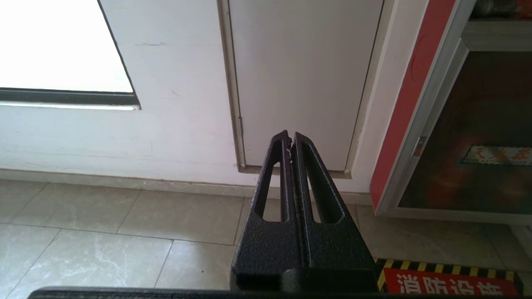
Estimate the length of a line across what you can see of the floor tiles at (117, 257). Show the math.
Actual size: about 62.2 cm
Edge pixels: (33, 265), (168, 253)
Size in pixels = sqrt((168 - 33)^2 + (265 - 253)^2) = 136 px
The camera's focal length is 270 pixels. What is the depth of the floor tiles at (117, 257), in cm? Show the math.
Distance from the camera = focal length * actual size / size in pixels = 270 * 62.2 / 136 = 123.5 cm
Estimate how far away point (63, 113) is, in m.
1.28
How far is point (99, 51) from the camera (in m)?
1.12
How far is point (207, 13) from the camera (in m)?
0.91
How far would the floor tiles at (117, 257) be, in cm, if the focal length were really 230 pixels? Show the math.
Distance from the camera = focal length * actual size / size in pixels = 230 * 62.2 / 136 = 105.2 cm
